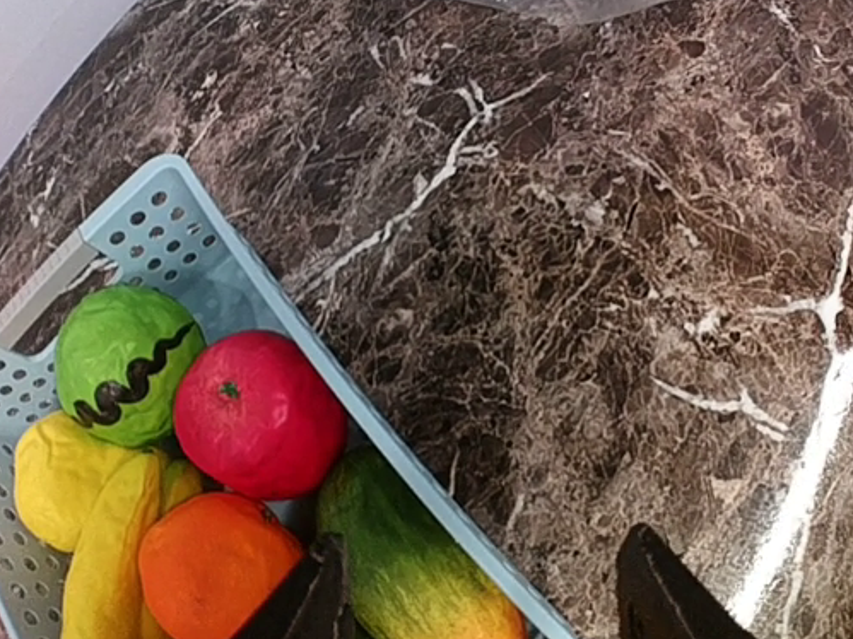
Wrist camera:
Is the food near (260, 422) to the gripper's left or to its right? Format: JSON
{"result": "left"}

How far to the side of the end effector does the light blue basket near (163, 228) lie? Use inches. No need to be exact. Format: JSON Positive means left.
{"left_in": 6}

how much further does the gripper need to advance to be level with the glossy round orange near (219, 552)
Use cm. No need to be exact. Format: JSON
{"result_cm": 6}

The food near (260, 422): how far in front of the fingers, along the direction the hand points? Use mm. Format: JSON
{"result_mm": 98}

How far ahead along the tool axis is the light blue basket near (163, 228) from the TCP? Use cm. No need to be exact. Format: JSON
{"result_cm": 19}

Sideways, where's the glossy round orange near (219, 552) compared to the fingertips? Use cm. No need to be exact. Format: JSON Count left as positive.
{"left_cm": 10}

